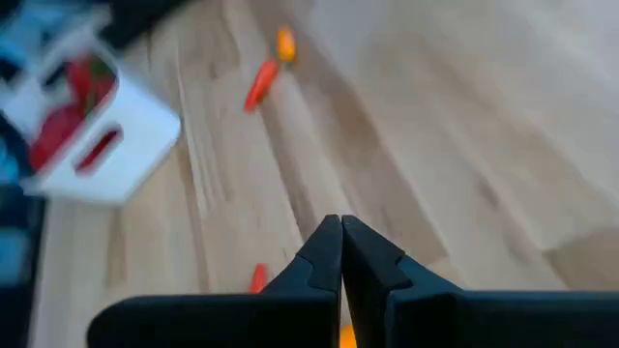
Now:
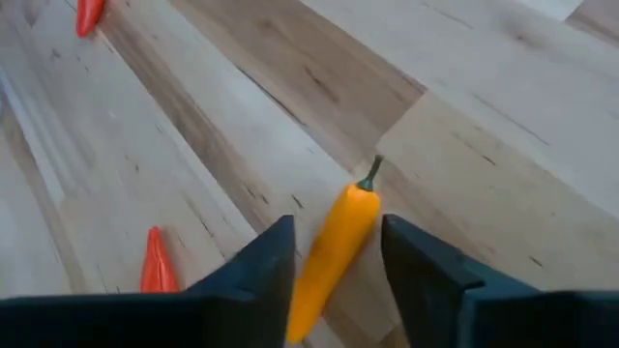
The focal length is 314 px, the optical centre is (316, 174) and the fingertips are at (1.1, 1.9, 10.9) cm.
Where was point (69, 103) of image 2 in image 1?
[225, 154]
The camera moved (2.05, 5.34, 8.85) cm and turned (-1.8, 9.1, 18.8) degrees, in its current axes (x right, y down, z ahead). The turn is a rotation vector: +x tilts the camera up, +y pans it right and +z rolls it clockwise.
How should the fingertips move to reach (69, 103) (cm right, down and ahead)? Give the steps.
In image 1: (225, 154)
Lens distortion: small
Corrected for the turn = (225, 154) rotated by (1.8, -9.1, -18.8) degrees = (165, 184)
Parallax in x = 165 - 69 = 96 px
Pixels from centre = 165 - 316 = -151 px
Depth = (focal length * move right - pixels from centre * move ahead) / parallax = (314 * 2.05 - (-151) * 8.85) / 96 = (643.7 - (-1336.35)) / 96 = 1980.05 / 96 = 20.6 cm
Right of the camera ~ -16.5 cm
Down from the camera ~ -4.7 cm
Offset = (right, down, depth) - fingertips = (-16.5, -4.7, 20.6) - (1.1, 1.9, 10.9) = (-17.6, -6.6, 9.7) cm
Between the fingers? no
